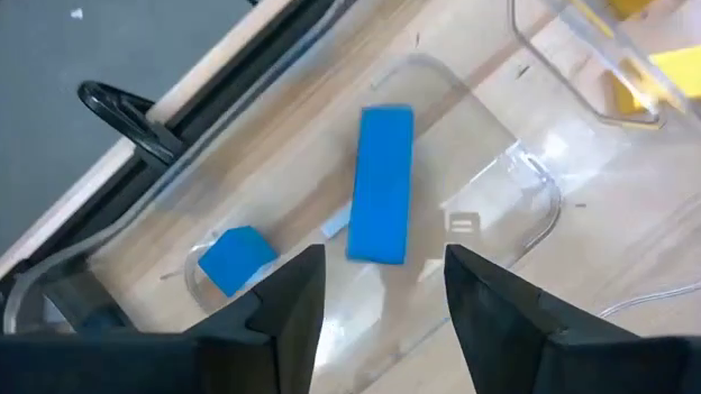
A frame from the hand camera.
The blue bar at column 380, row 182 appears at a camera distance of 209 millimeters.
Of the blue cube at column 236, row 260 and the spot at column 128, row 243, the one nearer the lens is the blue cube at column 236, row 260.
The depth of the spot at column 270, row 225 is 248 millimeters.
